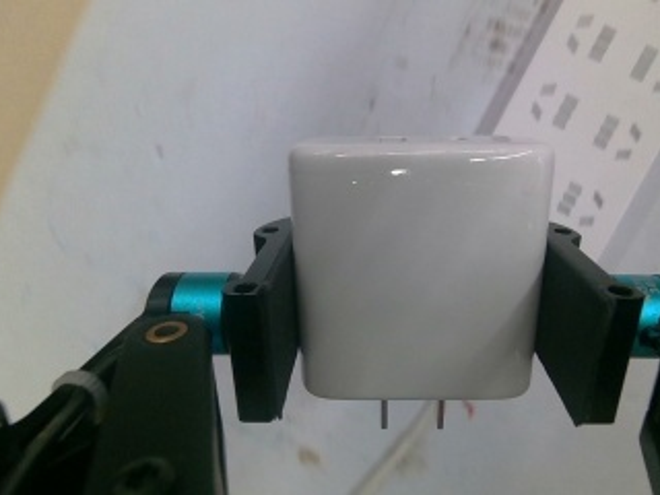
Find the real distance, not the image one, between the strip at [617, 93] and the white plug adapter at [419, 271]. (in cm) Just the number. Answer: 22.5
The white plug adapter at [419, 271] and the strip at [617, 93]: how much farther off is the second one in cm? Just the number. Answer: 14.7
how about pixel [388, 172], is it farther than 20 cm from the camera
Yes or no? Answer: No
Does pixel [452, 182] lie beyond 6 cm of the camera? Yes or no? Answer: Yes
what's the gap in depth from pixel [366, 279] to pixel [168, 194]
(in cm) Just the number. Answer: 22.9
